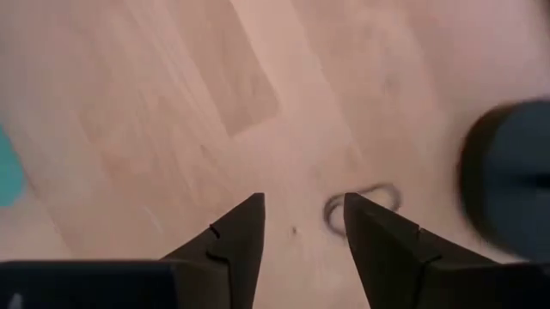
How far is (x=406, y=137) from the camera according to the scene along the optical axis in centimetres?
25.7

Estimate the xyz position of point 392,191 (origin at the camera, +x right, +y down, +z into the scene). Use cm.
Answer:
(10.6, 3.2, 25.3)

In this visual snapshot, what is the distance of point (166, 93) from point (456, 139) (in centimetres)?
26.7

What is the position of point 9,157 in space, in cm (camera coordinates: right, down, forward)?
(-18.7, 0.1, 19.4)

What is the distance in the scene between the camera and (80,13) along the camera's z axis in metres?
0.204

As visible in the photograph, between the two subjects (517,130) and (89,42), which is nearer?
(89,42)

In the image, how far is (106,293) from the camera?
36 millimetres

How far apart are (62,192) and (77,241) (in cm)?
3.7

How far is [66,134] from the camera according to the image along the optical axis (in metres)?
0.201

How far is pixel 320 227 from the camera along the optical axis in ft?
0.784

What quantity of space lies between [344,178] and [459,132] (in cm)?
12.8

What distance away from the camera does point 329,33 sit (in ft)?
0.797

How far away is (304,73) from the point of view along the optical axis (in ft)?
0.781

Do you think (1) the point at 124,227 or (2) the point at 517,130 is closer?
(1) the point at 124,227

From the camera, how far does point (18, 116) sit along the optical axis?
0.641 feet

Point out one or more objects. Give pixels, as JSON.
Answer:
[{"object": "dark band", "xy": [328, 212]}]

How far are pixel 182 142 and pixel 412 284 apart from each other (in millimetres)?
191

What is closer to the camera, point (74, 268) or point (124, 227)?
point (74, 268)
